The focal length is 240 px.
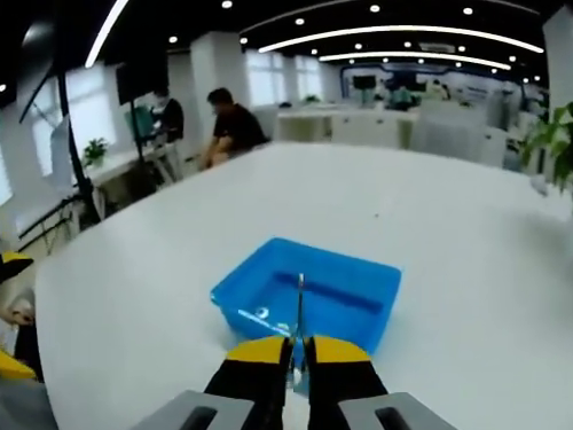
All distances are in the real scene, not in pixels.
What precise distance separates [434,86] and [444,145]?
12.930 feet

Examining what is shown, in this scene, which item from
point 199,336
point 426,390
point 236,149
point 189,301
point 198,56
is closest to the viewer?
point 426,390

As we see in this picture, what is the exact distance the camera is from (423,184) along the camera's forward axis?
0.56m

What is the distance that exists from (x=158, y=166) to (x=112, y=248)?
1813 millimetres

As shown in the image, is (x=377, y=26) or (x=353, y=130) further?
(x=377, y=26)

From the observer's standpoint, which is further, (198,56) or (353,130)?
(198,56)

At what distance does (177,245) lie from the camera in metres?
0.44

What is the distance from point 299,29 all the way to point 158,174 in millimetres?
3895

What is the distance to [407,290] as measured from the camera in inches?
10.77

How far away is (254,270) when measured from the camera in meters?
0.30

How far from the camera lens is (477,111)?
3.248 ft

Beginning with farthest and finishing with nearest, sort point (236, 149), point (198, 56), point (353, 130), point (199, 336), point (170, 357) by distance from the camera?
point (198, 56) → point (353, 130) → point (236, 149) → point (199, 336) → point (170, 357)

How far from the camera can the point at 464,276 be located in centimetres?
26.7

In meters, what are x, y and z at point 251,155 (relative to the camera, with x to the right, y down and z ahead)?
(-0.152, -0.257, 1.019)

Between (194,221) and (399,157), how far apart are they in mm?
707

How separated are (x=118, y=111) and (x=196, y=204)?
12.026 feet

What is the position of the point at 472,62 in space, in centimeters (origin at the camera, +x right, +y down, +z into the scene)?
(367.9, -308.0, 302.3)

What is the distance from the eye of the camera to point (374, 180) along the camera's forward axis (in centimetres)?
61.1

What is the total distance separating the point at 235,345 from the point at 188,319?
80mm

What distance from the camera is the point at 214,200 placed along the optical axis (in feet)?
2.03

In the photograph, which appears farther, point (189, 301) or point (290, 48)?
point (290, 48)

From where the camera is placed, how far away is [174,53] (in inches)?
128.13

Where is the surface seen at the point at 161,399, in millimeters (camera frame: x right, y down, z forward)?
(-131, 188, 169)
